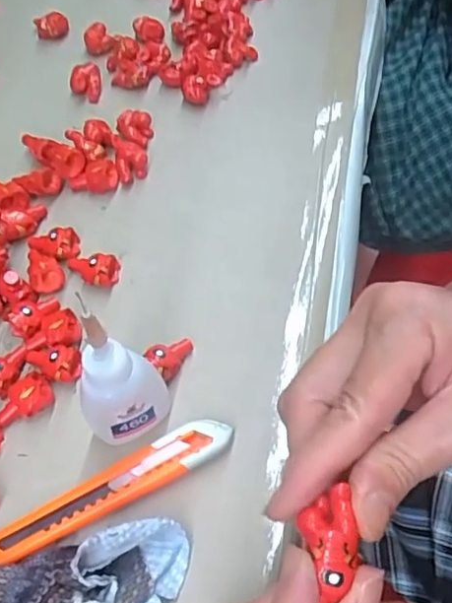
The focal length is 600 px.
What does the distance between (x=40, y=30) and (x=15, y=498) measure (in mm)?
300

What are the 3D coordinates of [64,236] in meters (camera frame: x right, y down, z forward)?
(-0.082, -0.033, 0.312)

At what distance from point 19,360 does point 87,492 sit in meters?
0.073

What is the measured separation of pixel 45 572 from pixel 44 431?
0.064 meters

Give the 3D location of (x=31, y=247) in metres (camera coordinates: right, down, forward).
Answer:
(-0.102, -0.028, 0.320)

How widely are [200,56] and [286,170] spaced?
100 mm

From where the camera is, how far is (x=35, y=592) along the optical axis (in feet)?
0.740

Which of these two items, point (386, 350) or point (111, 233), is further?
point (111, 233)

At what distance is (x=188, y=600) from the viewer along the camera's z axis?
232mm

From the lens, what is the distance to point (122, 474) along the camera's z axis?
0.253 metres

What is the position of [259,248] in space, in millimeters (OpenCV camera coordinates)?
(18, -28, 319)

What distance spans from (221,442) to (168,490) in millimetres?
30

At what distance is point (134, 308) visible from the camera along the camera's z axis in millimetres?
303

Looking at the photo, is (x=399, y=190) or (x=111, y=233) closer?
(x=111, y=233)

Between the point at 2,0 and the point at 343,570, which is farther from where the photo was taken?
the point at 2,0

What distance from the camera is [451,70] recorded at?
521mm

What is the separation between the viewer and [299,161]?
35.1 centimetres

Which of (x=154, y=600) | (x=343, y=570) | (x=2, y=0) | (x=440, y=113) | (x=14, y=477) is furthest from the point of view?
(x=440, y=113)

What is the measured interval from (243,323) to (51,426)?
10.1 centimetres

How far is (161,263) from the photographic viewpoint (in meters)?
0.318

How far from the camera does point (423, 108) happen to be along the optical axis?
0.514 metres

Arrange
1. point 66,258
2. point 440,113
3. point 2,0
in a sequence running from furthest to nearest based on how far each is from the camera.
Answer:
point 440,113 > point 2,0 > point 66,258

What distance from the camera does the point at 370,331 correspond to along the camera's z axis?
198 mm
